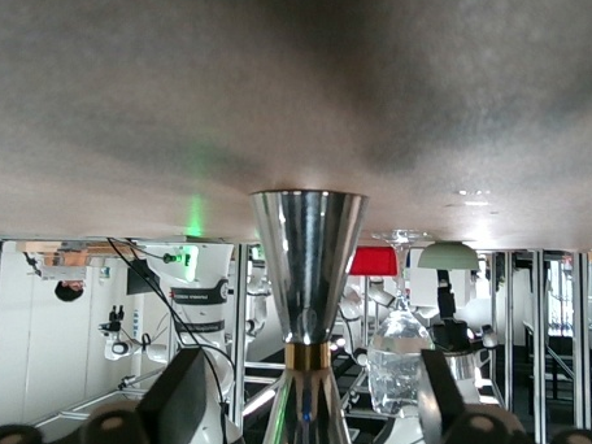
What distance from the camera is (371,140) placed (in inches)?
3.52

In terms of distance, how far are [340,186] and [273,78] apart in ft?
0.31

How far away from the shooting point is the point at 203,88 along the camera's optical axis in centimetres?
6.3

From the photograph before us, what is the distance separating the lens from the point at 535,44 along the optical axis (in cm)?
4.5

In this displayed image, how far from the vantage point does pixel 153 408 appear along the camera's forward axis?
0.13 metres

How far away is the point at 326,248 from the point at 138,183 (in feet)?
0.20

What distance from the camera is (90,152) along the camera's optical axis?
0.11 m

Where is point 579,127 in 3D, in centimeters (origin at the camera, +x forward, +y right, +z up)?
(7.4, 4.4, 1.5)

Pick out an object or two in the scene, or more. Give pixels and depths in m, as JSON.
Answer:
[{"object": "jigger", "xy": [305, 335], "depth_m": 0.164}]

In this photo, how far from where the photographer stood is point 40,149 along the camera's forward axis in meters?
0.11

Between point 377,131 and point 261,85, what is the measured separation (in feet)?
0.09

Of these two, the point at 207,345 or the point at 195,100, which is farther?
the point at 207,345

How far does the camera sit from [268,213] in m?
0.17

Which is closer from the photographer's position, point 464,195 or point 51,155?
point 51,155

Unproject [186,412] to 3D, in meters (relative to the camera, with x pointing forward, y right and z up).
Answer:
(0.145, -0.030, -0.053)

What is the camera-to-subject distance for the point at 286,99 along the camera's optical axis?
0.07m

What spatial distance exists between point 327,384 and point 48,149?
0.10 metres

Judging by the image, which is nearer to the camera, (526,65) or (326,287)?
(526,65)
